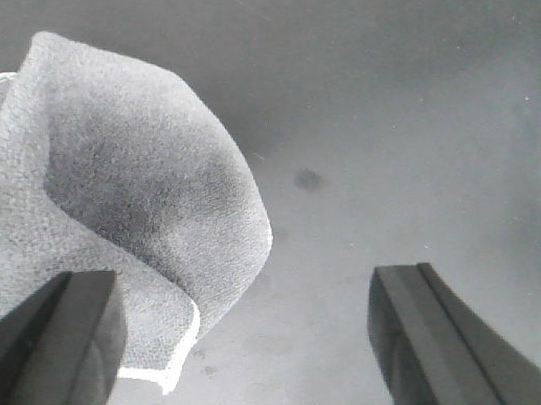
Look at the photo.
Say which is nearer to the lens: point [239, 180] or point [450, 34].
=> Point [239, 180]
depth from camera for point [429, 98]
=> Approximately 12.6 inches
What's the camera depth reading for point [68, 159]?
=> Approximately 6.7 inches
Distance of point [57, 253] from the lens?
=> Approximately 6.2 inches
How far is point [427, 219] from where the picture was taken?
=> Approximately 12.4 inches
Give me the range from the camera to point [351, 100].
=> Approximately 12.1 inches
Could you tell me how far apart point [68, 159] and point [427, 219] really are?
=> Approximately 8.6 inches
